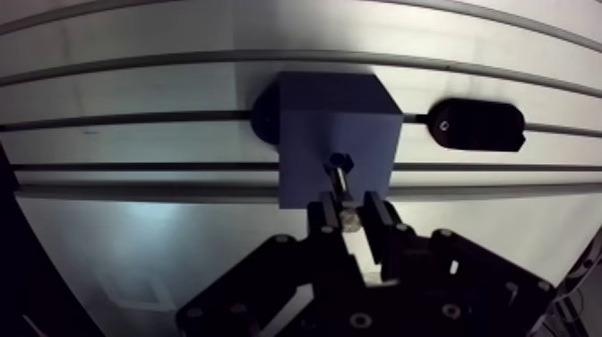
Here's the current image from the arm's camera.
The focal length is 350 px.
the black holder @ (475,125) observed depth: 25.5 cm.
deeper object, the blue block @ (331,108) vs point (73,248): Point (73,248).
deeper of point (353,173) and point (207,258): Point (207,258).
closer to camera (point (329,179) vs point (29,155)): Point (329,179).
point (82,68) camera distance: 24.4 cm.
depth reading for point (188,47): 23.7 cm.
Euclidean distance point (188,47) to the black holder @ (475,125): 23.7 cm.
